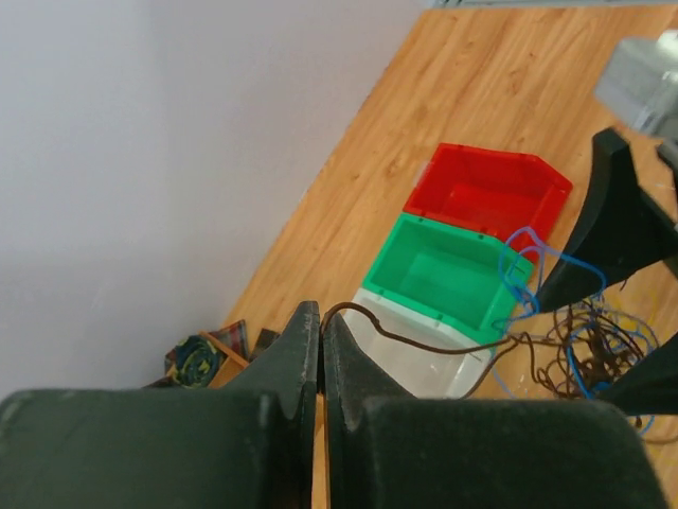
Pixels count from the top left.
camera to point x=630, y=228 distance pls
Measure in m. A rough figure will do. 0.26 m.
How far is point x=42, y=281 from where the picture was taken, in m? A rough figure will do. 0.59 m.
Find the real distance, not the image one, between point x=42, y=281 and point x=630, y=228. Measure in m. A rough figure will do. 0.65 m.
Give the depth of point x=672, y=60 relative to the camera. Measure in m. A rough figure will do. 0.16 m.
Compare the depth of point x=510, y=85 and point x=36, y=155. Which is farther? Point x=510, y=85.
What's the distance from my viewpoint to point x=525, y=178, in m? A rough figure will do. 0.62 m.
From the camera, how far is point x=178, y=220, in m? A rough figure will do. 0.71 m.
